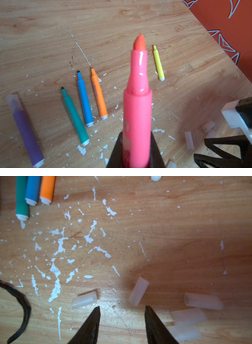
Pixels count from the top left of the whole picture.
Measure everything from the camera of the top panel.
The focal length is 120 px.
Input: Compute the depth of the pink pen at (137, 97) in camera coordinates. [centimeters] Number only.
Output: 5.7
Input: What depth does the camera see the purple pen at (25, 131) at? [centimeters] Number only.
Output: 20.4
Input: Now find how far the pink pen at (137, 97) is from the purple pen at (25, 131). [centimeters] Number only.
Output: 25.6
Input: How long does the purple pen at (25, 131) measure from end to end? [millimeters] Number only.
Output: 137
